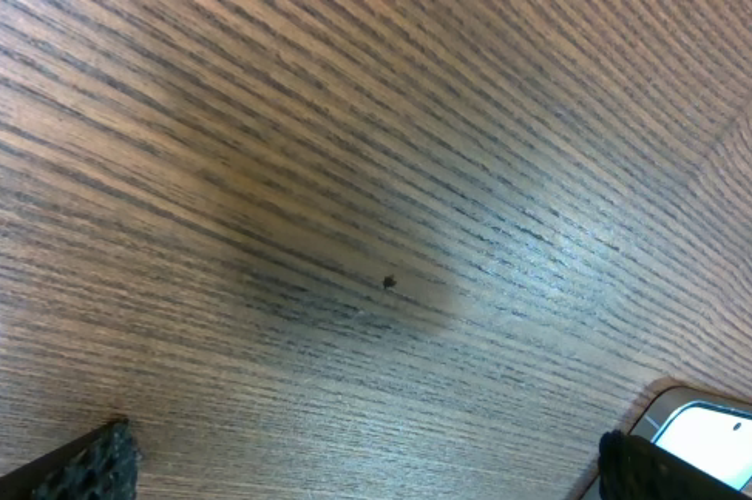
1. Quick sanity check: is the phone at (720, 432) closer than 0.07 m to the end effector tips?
No
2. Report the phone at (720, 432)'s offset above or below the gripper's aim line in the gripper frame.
Down: 0.044 m
